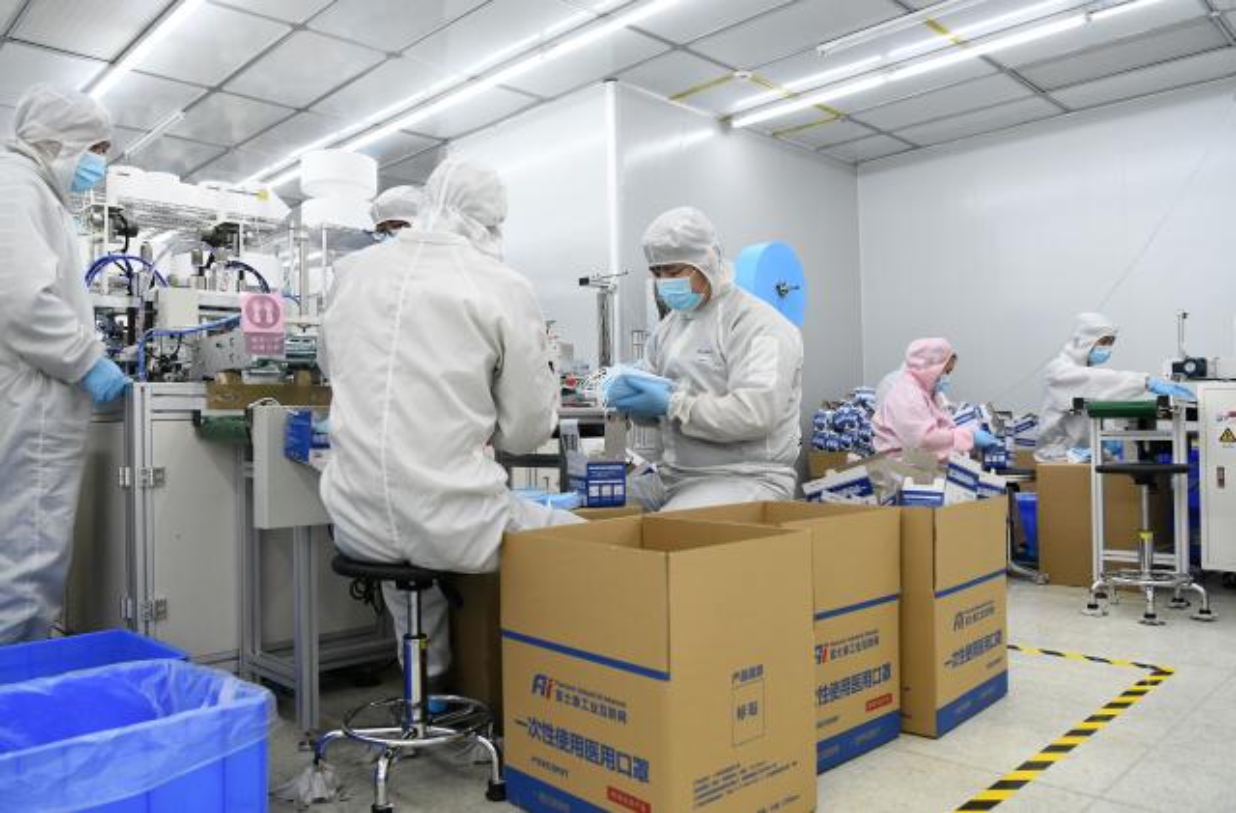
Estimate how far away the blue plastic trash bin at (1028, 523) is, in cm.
461.3
